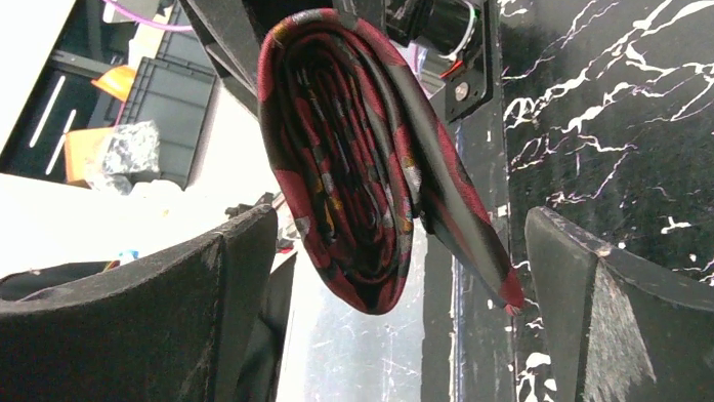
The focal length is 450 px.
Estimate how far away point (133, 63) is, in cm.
210.8
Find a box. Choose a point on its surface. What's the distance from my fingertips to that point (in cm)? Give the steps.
Where the fingertips would meet: at (399, 214), depth ≈ 14.9 cm
Box: at (82, 146), depth ≈ 199.7 cm
Forward = object depth - fingertip depth = 199.7 - 14.9 = 184.8 cm
Right of the fingertips ≈ -154.0 cm
Down from the fingertips ≈ -8.7 cm
Total distance = √(forward² + right² + down²) = √(184.8² + (-154.0)² + (-8.7)²) = 240.7 cm
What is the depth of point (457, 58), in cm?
48.0
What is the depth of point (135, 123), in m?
1.975
